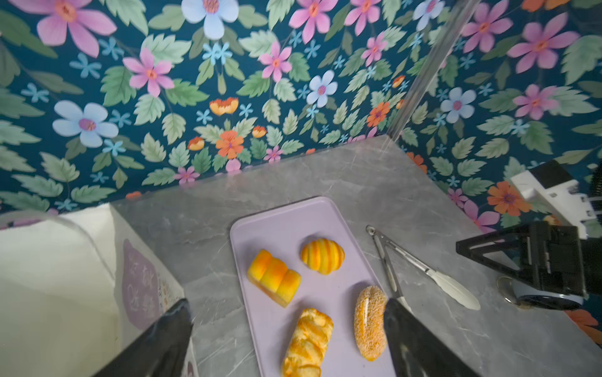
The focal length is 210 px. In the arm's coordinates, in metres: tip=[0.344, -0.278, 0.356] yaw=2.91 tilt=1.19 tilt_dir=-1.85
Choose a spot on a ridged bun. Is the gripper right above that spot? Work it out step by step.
Ridged bun: pixel (323, 255)
Where the gripper would land: (267, 364)
Gap right in the image ≈ 0.098 m
Gap up in the image ≈ 0.162 m
Image right, in the arm's axes = (cos(yaw), sin(yaw)) = (cos(2.91), sin(2.91)) = (-0.973, 0.230)
Image up, in the arm's axes = (-sin(yaw), cos(yaw)) = (-0.230, -0.973)
Move = gap right × image right + gap up × image up = 0.098 × (-0.973, 0.230) + 0.162 × (-0.230, -0.973) = (-0.133, -0.135) m
Goal = tip + move = (0.344, -0.278) + (-0.133, -0.135) = (0.211, -0.413) m
Length of the move = √((-0.133)² + (-0.135)²) = 0.190 m
Lined up (within 0.02 m)? 0.190 ≥ 0.02, so no
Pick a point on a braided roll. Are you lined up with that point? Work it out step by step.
Braided roll: pixel (308, 343)
Where the gripper would land: (267, 364)
Gap right in the image ≈ 0.060 m
Gap up in the image ≈ 0.022 m
Image right, in the arm's axes = (cos(yaw), sin(yaw)) = (cos(2.91), sin(2.91)) = (-0.973, 0.230)
Image up, in the arm's axes = (-sin(yaw), cos(yaw)) = (-0.230, -0.973)
Move = gap right × image right + gap up × image up = 0.060 × (-0.973, 0.230) + 0.022 × (-0.230, -0.973) = (-0.063, -0.008) m
Goal = tip + move = (0.344, -0.278) + (-0.063, -0.008) = (0.281, -0.286) m
Length of the move = √((-0.063)² + (-0.008)²) = 0.064 m
Lined up (within 0.02 m)? 0.064 ≥ 0.02, so no
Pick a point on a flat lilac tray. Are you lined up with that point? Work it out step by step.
Flat lilac tray: pixel (277, 221)
Where the gripper would land: (267, 364)
Gap right in the image ≈ 0.003 m
Gap up in the image ≈ 0.256 m
Image right, in the arm's axes = (cos(yaw), sin(yaw)) = (cos(2.91), sin(2.91)) = (-0.973, 0.230)
Image up, in the arm's axes = (-sin(yaw), cos(yaw)) = (-0.230, -0.973)
Move = gap right × image right + gap up × image up = 0.003 × (-0.973, 0.230) + 0.256 × (-0.230, -0.973) = (-0.062, -0.248) m
Goal = tip + move = (0.344, -0.278) + (-0.062, -0.248) = (0.282, -0.526) m
Length of the move = √((-0.062)² + (-0.248)²) = 0.256 m
Lined up (within 0.02 m)? 0.256 ≥ 0.02, so no
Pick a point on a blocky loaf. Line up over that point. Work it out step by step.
Blocky loaf: pixel (274, 278)
Where the gripper would land: (267, 364)
Gap right in the image ≈ 0.000 m
Gap up in the image ≈ 0.105 m
Image right, in the arm's axes = (cos(yaw), sin(yaw)) = (cos(2.91), sin(2.91)) = (-0.973, 0.230)
Image up, in the arm's axes = (-sin(yaw), cos(yaw)) = (-0.230, -0.973)
Move = gap right × image right + gap up × image up = 0.000 × (-0.973, 0.230) + 0.105 × (-0.230, -0.973) = (-0.024, -0.102) m
Goal = tip + move = (0.344, -0.278) + (-0.024, -0.102) = (0.320, -0.380) m
Length of the move = √((-0.024)² + (-0.102)²) = 0.105 m
Lined up already (within 0.02 m)? 0.105 ≥ 0.02, so no
